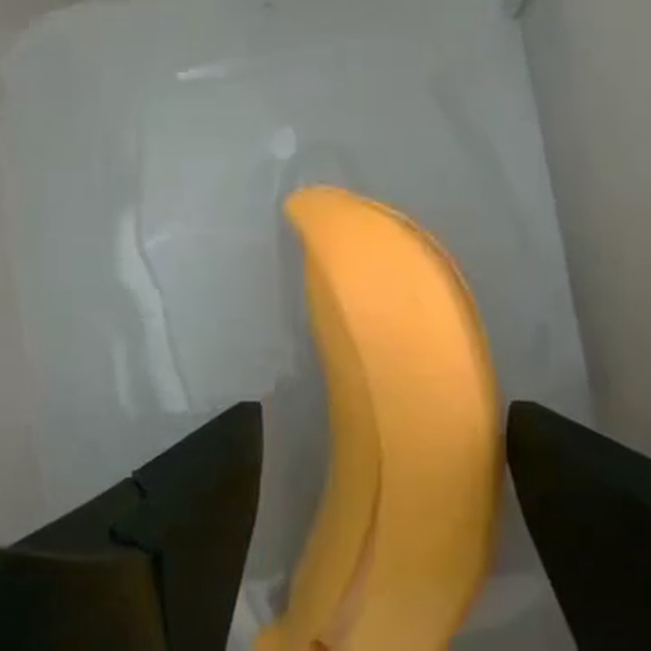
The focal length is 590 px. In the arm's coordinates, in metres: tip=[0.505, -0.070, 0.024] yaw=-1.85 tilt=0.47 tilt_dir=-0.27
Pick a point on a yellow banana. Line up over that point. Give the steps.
Yellow banana: pixel (396, 364)
Going straight down, the gripper lands at: (391, 433)
Offset right in the picture ≈ 0.001 m
Offset up in the picture ≈ 0.013 m
Picture right, in the arm's axes = (cos(yaw), sin(yaw)) = (cos(-1.85), sin(-1.85)) = (-0.276, -0.961)
Picture up, in the arm's axes = (-sin(yaw), cos(yaw)) = (0.961, -0.276)
Move = offset right × picture right + offset up × picture up = 0.001 × (-0.276, -0.961) + 0.013 × (0.961, -0.276) = (0.012, -0.005) m
New position = tip + move = (0.505, -0.070) + (0.012, -0.005) = (0.517, -0.075) m
Distance to move = √(0.012² + (-0.005)²) = 0.013 m
Lined up before moving (within 0.02 m)? 0.013 < 0.02, so yes
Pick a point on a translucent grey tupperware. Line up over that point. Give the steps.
Translucent grey tupperware: pixel (118, 217)
Going straight down, the gripper lands at: (391, 433)
Offset right in the picture ≈ -0.057 m
Offset up in the picture ≈ 0.045 m
Picture right, in the arm's axes = (cos(yaw), sin(yaw)) = (cos(-1.85), sin(-1.85)) = (-0.276, -0.961)
Picture up, in the arm's axes = (-sin(yaw), cos(yaw)) = (0.961, -0.276)
Move = offset right × picture right + offset up × picture up = -0.057 × (-0.276, -0.961) + 0.045 × (0.961, -0.276) = (0.059, 0.042) m
New position = tip + move = (0.505, -0.070) + (0.059, 0.042) = (0.564, -0.028) m
Distance to move = √(0.059² + 0.042²) = 0.072 m
Lined up before moving (within 0.02 m)? 0.072 ≥ 0.02, so no
